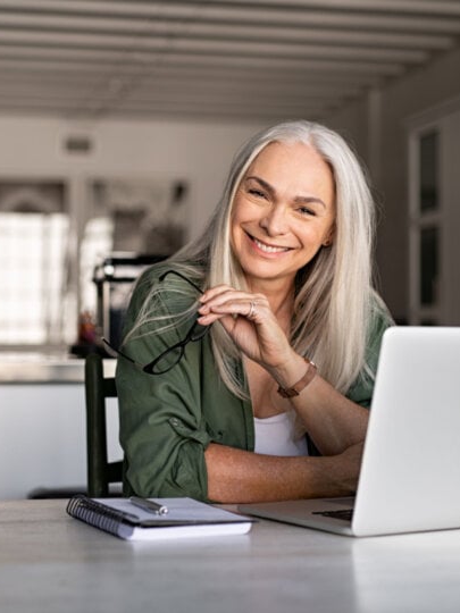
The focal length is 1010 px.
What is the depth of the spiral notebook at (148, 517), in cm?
126.1
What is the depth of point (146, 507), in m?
1.307
